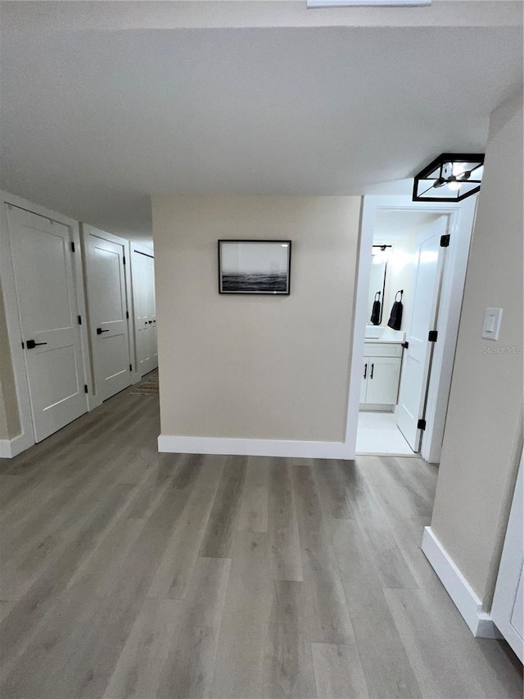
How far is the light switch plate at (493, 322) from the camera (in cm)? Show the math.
Edges: (494, 307), (489, 340)
Actual span ≈ 13.3 cm
Span in the image = √((494 - 489)² + (340 - 307)²) = 33 px
Focal length ≈ 270 px
Depth = focal length × actual span / span in the image = 270 × 13.3 / 33 = 108.8 cm
